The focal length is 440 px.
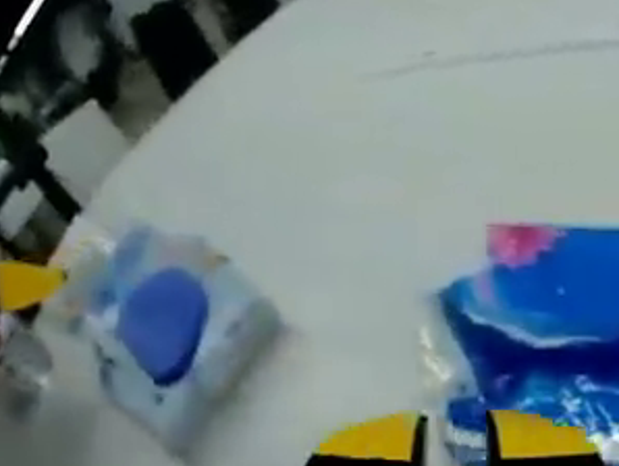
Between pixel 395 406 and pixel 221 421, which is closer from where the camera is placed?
pixel 395 406

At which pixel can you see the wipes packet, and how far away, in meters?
[171,331], 0.272 meters

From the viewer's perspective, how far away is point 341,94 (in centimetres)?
41.0

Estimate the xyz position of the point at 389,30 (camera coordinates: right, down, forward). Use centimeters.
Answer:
(8.5, -24.2, 48.2)

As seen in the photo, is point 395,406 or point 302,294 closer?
point 395,406

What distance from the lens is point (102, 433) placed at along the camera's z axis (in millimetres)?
265

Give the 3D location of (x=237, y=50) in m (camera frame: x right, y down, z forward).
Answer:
(-0.159, -0.351, 0.819)

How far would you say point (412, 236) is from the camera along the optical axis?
235 mm

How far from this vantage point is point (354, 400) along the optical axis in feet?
0.614

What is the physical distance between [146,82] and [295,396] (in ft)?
16.275

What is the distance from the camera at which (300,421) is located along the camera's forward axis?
19.4 centimetres

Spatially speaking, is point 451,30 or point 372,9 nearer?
point 451,30

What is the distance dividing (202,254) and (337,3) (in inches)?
23.54

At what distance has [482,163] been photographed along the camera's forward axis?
9.58 inches

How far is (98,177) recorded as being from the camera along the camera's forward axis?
180.6cm

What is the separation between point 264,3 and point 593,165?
3388 millimetres

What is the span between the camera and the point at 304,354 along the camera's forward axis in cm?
22.0

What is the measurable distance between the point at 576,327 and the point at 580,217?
0.257 feet
